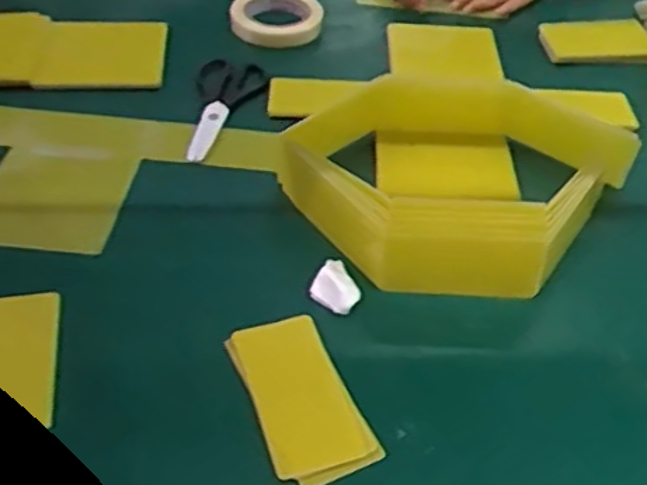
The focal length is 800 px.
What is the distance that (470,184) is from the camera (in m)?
0.870

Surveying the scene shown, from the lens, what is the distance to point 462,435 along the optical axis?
599 millimetres

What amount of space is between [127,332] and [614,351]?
0.407m

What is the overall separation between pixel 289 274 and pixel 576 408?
0.261 meters

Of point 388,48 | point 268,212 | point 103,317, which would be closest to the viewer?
point 103,317

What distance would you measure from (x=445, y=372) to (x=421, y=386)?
0.082 feet

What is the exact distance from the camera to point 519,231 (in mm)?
663

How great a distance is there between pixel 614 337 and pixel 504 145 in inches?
9.96

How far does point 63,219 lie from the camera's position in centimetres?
75.2

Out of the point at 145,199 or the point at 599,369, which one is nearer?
the point at 599,369

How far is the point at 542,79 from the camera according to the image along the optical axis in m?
0.963

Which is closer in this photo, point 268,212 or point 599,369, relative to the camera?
point 599,369

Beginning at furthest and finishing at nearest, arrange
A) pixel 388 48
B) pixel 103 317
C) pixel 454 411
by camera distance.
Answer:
pixel 388 48, pixel 103 317, pixel 454 411

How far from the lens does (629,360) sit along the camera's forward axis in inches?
26.20

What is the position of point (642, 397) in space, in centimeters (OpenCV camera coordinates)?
(26.0, 12.7, 64.7)

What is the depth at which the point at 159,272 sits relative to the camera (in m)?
0.721

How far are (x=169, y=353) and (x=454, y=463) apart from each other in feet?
0.790

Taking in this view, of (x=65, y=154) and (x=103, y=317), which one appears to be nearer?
(x=103, y=317)

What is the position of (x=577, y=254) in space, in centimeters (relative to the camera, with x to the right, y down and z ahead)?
(23.5, 1.1, 73.6)

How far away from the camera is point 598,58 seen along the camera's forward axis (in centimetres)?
98.3

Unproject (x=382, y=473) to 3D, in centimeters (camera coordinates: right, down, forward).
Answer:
(4.2, 16.5, 57.5)

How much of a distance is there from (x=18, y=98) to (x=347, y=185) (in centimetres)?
38.0

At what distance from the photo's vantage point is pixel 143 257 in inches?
28.77
